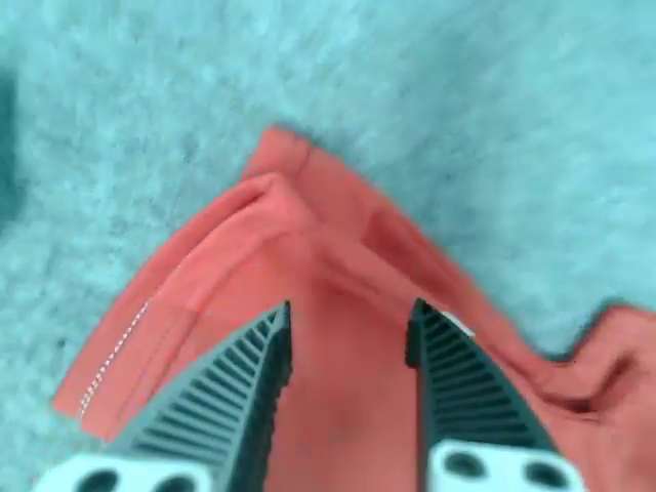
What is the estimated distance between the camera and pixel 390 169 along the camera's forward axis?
0.20 m

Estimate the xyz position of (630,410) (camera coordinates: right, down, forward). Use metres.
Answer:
(0.135, 0.073, 0.202)

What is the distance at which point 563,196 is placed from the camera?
0.698 ft

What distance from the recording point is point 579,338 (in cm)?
22.9

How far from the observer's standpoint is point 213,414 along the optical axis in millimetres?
89

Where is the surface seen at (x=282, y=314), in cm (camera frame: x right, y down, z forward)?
(-1.0, 1.9, 12.4)

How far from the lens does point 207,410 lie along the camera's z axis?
9.0 cm

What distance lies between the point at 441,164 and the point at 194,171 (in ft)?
0.34

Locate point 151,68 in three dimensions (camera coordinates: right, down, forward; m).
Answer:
(-0.064, -0.067, 0.180)

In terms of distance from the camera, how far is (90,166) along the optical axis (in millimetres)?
184

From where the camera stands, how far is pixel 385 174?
201 millimetres

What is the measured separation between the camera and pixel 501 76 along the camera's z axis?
0.660ft

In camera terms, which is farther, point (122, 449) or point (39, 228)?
point (39, 228)

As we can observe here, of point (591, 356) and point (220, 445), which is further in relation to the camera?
point (591, 356)

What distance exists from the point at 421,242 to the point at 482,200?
37mm

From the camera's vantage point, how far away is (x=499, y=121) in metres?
0.20

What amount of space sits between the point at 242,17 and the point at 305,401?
158 millimetres

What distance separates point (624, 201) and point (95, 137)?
0.23 metres

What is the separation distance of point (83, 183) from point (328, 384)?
129mm

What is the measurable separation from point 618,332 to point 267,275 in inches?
6.15
